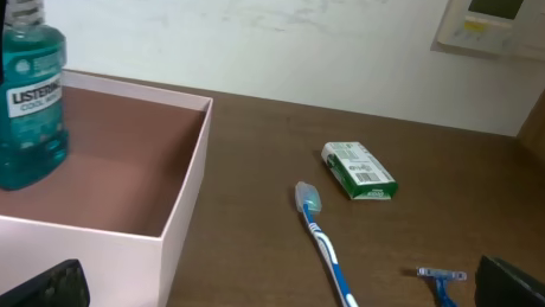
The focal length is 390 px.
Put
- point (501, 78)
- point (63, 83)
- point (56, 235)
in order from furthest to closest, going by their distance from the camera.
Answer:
1. point (501, 78)
2. point (63, 83)
3. point (56, 235)

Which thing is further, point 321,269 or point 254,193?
point 254,193

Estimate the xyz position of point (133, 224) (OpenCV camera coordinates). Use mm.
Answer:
(-120, 61, 333)

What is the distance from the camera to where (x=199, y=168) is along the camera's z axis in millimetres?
348

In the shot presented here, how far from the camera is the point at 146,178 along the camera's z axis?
38.9cm

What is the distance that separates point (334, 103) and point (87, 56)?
0.398 meters

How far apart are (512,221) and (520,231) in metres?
0.019

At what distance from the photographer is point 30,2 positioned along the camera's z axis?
286 mm

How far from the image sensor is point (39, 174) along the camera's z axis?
343 millimetres

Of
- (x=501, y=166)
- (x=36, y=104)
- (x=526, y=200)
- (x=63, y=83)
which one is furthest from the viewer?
(x=501, y=166)

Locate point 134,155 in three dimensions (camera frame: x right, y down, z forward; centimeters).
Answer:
(-14.5, 0.2, 40.2)

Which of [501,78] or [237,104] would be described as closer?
[237,104]

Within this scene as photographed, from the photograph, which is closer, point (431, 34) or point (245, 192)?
point (245, 192)

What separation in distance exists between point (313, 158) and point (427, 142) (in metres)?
0.227

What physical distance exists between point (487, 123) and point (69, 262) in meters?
0.754

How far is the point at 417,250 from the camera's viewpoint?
381 mm

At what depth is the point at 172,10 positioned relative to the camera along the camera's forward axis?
548 mm

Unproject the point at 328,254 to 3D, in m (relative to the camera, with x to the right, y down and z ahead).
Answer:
(0.049, 0.087, 0.337)

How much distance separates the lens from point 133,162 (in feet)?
1.328

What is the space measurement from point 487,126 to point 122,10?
64.9 cm

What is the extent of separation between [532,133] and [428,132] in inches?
8.21

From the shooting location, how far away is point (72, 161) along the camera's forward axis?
387 millimetres

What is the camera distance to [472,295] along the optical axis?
34.4cm
